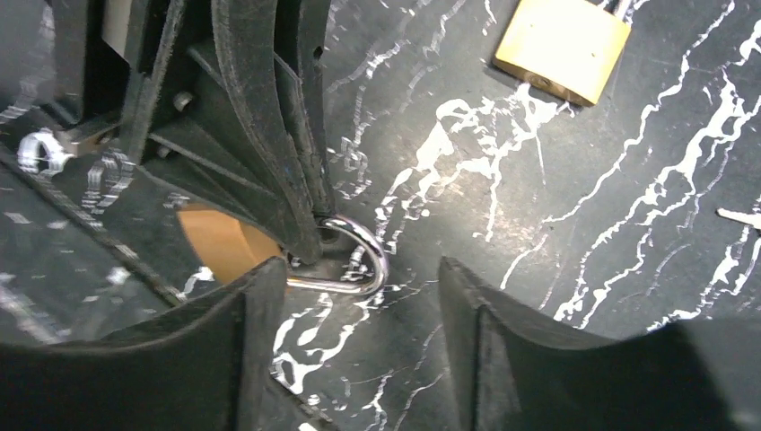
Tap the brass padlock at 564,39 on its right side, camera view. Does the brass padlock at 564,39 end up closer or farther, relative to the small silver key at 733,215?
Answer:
farther
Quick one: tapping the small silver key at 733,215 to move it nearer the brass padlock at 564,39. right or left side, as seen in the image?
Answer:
right
